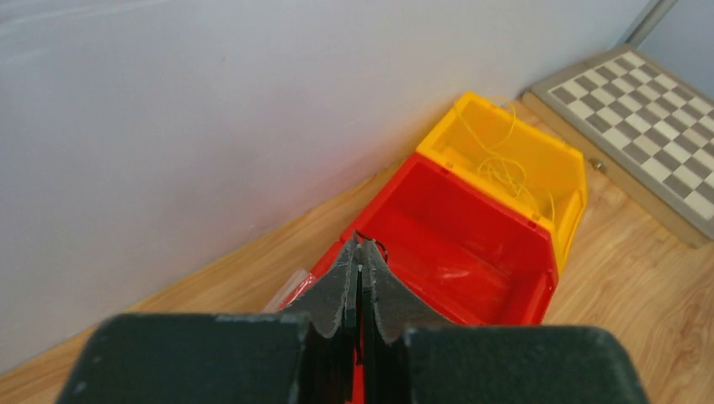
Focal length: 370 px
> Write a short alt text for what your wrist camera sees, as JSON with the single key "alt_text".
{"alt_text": "A dark robot gripper above a wooden surface with a red bin, a yellow bin holding yellow string, and a checkered board near a pale wall."}
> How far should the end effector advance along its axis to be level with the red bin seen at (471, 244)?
4.8 inches
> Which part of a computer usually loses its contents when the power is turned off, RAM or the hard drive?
RAM
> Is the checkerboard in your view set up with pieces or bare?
Bare, no pieces on it
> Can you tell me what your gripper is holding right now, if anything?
I can't tell for sure, but a thin dark curved thing is visible right at my fingertips.
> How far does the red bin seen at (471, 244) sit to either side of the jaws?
Right by 4.4 inches
